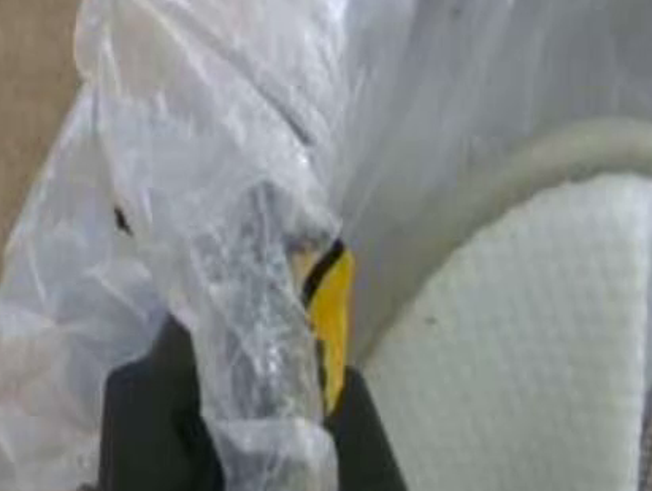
Query: depth of point (541,104)
Result: approximately 6.3 in
Query: Is point (141,85) more in the foreground than point (470,18)?
Result: yes
Query: depth of point (557,97)
Result: approximately 6.4 in
